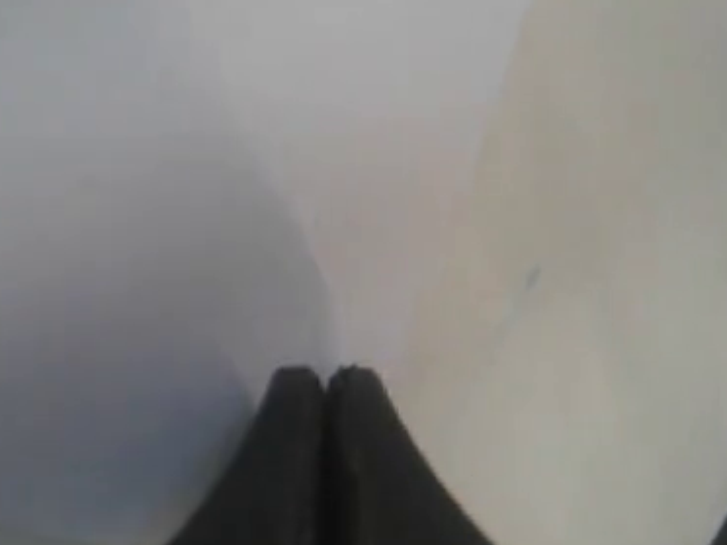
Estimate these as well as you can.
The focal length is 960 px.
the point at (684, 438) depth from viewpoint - 7.8 inches
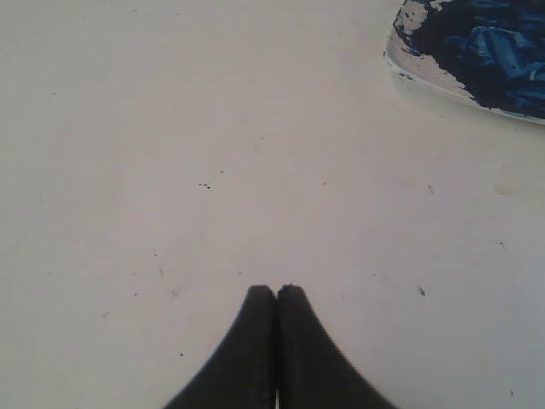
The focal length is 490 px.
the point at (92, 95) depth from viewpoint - 15.1 inches
